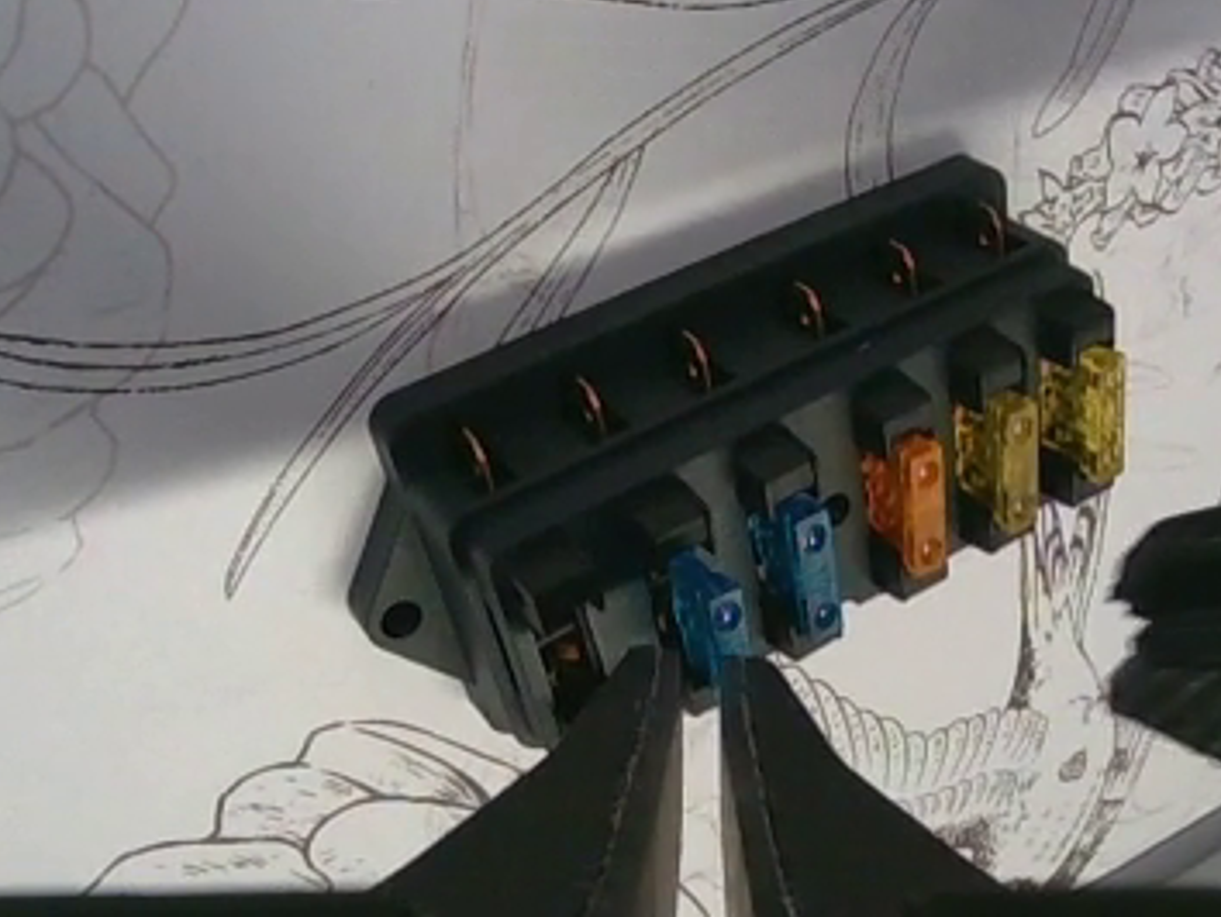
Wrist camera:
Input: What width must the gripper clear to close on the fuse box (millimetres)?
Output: about 51 mm
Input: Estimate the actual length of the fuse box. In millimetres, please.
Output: about 104 mm
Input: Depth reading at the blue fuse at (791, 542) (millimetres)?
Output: about 161 mm
